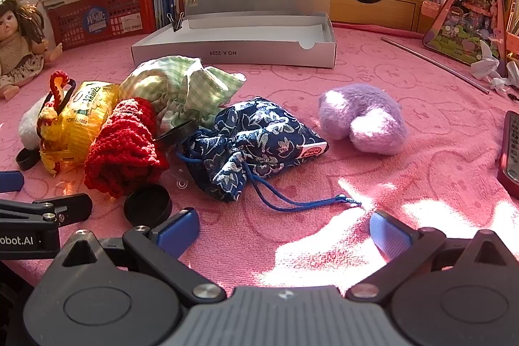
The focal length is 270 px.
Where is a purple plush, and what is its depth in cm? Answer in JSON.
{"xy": [366, 120], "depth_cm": 19.8}
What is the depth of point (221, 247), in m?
0.143
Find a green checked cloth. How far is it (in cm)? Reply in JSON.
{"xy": [180, 87], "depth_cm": 20.5}
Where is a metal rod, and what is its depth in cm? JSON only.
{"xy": [436, 63], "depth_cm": 39.1}
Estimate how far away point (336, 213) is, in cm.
16.4
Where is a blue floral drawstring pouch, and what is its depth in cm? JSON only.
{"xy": [253, 142], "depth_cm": 16.8}
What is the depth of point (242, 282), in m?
0.126
